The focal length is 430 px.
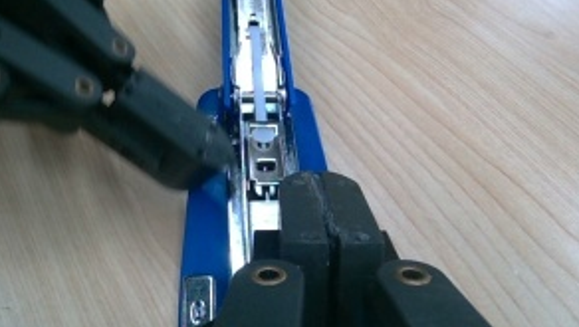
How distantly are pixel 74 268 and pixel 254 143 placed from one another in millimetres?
75

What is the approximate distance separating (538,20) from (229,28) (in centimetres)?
18.7

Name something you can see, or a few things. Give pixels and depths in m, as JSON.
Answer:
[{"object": "stapler", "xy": [252, 8], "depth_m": 0.180}]

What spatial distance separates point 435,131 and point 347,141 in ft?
0.135

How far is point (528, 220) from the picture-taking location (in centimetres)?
17.4

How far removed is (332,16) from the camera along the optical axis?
23.7 centimetres

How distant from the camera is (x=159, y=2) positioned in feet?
0.751

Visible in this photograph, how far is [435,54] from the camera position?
22.7 cm

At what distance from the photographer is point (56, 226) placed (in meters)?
0.152

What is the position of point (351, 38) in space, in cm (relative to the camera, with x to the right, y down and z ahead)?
(3.2, -6.4, 22.8)

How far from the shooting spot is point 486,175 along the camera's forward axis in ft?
0.607

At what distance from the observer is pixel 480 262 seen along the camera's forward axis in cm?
16.1

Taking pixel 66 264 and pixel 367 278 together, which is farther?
pixel 66 264

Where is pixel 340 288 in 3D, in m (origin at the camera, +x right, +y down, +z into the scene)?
(0.009, 0.022, 0.075)

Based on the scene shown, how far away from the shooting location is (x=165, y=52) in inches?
8.21

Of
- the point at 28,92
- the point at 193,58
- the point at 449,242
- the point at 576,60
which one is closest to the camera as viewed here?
the point at 28,92

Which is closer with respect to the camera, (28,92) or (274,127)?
(28,92)

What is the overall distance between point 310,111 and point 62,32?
95mm
